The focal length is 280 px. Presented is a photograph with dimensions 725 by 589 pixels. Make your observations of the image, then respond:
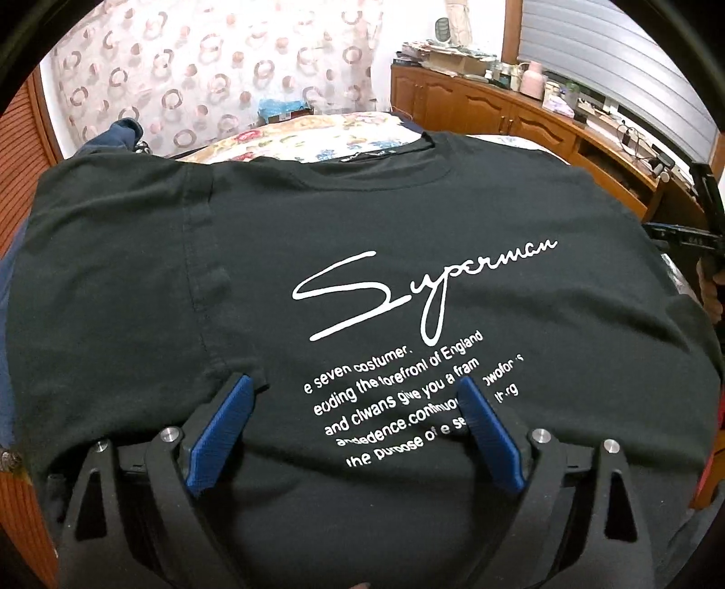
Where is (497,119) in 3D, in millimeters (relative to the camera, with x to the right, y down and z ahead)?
(729, -957, 1069)

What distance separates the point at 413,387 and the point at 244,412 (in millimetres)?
69

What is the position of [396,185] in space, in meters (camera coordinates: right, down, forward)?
(0.035, -0.101, 0.219)

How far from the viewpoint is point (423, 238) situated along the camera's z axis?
179mm

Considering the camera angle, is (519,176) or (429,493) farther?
(519,176)

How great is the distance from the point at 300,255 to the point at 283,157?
2.856 ft

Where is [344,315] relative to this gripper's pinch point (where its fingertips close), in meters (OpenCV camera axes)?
(-0.005, -0.030, 0.008)

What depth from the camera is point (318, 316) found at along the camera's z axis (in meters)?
0.14

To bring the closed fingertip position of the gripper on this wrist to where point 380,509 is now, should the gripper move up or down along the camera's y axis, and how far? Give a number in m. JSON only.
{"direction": "down", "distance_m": 0.038}

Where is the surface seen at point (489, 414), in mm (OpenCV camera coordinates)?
(45, 36, 82)

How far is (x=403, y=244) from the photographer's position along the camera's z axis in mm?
175

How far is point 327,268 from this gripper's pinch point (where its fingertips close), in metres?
0.07

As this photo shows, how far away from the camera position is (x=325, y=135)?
976 millimetres

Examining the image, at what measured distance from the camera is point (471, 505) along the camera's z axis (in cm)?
8.0

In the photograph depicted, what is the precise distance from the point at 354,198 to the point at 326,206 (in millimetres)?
24

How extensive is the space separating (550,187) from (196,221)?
13.25 inches

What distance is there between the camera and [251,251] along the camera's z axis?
15.7 cm

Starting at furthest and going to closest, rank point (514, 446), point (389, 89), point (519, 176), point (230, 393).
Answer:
point (389, 89), point (519, 176), point (230, 393), point (514, 446)

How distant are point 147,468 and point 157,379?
0.05 m

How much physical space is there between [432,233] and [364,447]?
14.4cm

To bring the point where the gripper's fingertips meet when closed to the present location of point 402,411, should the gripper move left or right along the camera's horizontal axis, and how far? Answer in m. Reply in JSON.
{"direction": "right", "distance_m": 0.019}

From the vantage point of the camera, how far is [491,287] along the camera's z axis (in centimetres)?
15.2

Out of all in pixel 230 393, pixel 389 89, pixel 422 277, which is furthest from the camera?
pixel 389 89

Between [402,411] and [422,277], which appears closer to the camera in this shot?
[402,411]

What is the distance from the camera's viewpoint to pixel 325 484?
86 millimetres

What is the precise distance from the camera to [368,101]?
165.3cm

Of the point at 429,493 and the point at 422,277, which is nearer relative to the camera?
the point at 429,493
